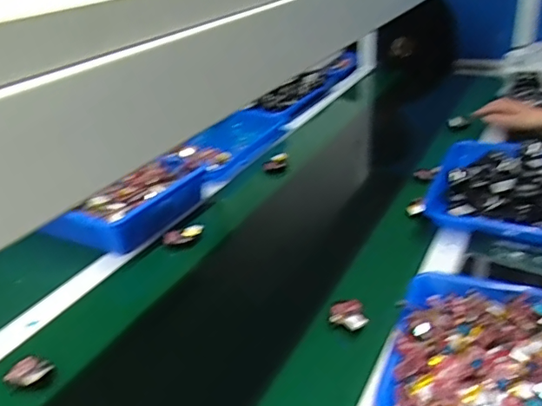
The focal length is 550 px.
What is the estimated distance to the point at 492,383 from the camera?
20.30 inches

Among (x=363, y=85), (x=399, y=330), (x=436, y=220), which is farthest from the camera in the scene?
(x=363, y=85)

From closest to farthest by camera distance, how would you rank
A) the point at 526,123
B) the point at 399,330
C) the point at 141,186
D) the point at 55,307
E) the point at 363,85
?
the point at 399,330, the point at 55,307, the point at 141,186, the point at 526,123, the point at 363,85

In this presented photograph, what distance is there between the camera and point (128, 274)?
2.649 feet

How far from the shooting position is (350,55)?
1.702 m

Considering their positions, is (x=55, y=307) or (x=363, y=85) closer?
(x=55, y=307)

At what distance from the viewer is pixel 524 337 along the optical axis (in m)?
0.584

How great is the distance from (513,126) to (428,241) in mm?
436

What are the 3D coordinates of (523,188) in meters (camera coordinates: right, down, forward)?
(0.377, -0.021, 0.822)

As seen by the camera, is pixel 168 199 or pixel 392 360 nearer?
pixel 392 360

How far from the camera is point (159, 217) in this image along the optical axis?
845mm

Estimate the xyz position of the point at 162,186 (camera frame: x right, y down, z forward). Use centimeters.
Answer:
(-17.8, -2.7, 90.7)

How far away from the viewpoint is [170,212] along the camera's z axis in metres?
0.866

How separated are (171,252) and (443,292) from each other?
0.404 m

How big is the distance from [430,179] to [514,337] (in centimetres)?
43.5

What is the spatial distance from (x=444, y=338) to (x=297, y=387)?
162 millimetres

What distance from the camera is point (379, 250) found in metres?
0.847

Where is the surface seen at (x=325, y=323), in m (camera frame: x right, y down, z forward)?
(0.064, 0.142, 0.649)

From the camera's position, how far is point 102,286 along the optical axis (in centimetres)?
78.2

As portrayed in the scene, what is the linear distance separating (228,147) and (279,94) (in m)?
0.212

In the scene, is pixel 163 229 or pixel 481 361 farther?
pixel 163 229

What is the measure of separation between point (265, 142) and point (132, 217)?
48.4cm

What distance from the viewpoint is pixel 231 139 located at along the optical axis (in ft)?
4.101
